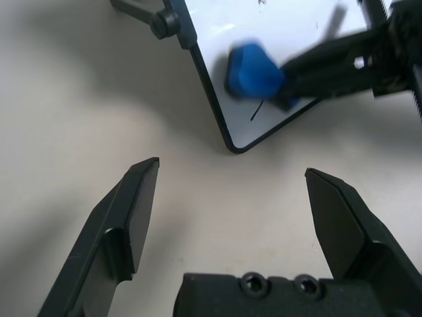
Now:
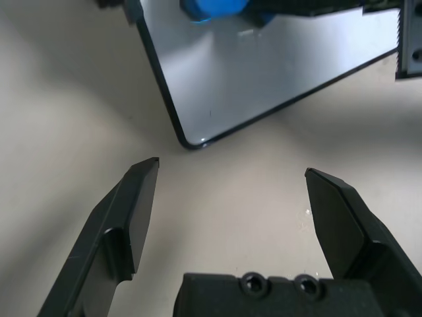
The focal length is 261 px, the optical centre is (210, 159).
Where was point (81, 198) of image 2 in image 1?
[115, 174]
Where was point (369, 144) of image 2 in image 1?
[386, 138]
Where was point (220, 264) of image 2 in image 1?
[237, 240]
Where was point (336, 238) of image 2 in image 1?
on the gripper
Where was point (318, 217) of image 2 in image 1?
on the gripper
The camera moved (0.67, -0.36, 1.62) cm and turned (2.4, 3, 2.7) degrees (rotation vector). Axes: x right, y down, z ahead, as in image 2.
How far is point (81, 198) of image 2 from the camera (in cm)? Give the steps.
In image 1: (115, 174)
Lens distortion: small
With the camera's turn undone = (115, 174) rotated by (-2.4, -3, -2.7) degrees = (100, 190)
Parallax in x = 100 - 81 = 19 px
Pixels from centre = 100 - 210 = -110 px
Depth = (focal length * move right - pixels from centre * move ahead) / parallax = (261 * 0.67 - (-110) * 1.62) / 19 = (174.87 - (-178.2)) / 19 = 353.07 / 19 = 18.6 cm
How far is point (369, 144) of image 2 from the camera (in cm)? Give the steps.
In image 1: (386, 138)
Lens distortion: small
With the camera's turn undone = (386, 138) rotated by (-2.4, -3, -2.7) degrees = (365, 142)
Parallax in x = 365 - 369 = -4 px, too small to triangulate
Depth by eye: about 22.9 cm
